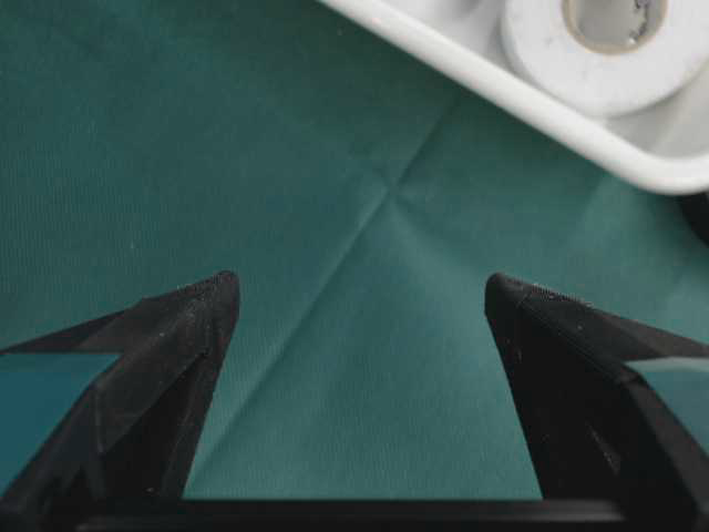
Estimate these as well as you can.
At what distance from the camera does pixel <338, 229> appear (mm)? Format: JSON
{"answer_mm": 256}

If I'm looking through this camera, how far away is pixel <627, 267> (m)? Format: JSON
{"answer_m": 0.258}

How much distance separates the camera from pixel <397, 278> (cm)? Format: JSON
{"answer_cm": 25.3}

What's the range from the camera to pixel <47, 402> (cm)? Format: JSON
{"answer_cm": 7.8}

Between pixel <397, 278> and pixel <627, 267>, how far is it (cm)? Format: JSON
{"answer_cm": 8.5}

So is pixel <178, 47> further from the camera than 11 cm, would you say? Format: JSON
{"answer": true}

